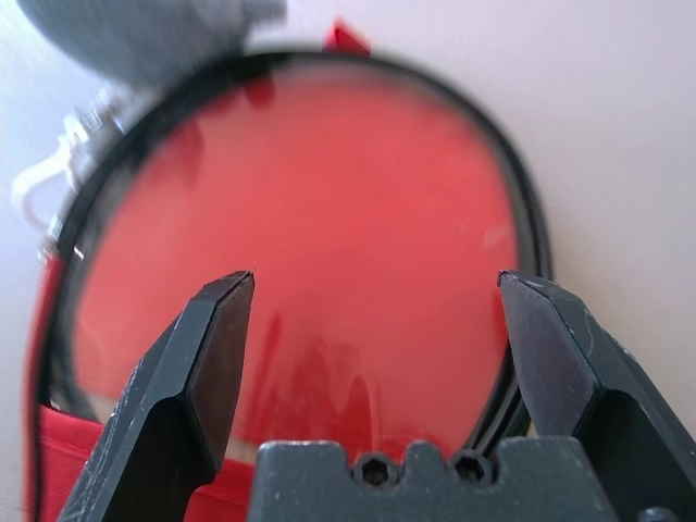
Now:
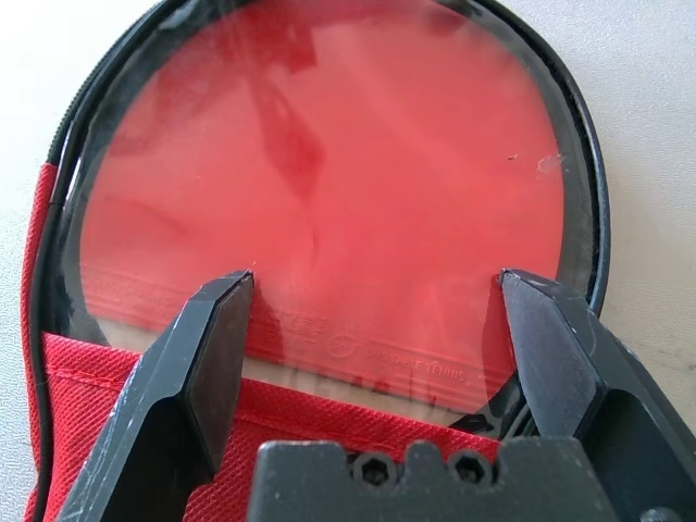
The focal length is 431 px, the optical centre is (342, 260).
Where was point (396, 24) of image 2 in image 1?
[369, 91]
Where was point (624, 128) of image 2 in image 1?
[573, 203]
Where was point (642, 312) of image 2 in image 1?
hidden
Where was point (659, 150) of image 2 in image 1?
[603, 226]
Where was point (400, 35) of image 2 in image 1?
[373, 101]
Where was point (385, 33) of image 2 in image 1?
[359, 99]
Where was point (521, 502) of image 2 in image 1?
on the gripper
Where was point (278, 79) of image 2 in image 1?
[258, 139]
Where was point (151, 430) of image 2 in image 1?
on the gripper
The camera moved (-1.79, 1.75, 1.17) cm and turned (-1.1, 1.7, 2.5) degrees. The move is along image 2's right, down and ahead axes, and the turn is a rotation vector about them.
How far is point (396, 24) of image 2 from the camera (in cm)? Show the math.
In image 1: (369, 91)
Lens distortion: small
Without the rotation = (369, 91) rotated by (1.1, -1.7, -2.5) degrees = (349, 81)
Parallax in y = 81 - 24 = 57 px
Pixels from centre = 81 - 260 = -179 px
Depth = (focal length * move down - pixels from centre * move ahead) / parallax = (431 * 1.75 - (-179) * 1.17) / 57 = (754.25 - (-209.43)) / 57 = 963.68 / 57 = 16.9 cm
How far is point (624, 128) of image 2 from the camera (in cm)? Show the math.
In image 1: (573, 203)
Lens distortion: small
Without the rotation = (573, 203) rotated by (1.1, -1.7, -2.5) degrees = (555, 186)
Parallax in x = 555 - 624 = -69 px
Pixels from centre = 555 - 342 = 213 px
Depth = (focal length * move right - pixels from centre * move ahead) / parallax = (431 * (-1.79) - 213 * 1.17) / (-69) = (-771.49 - 249.21) / (-69) = -1020.7 / (-69) = 14.8 cm
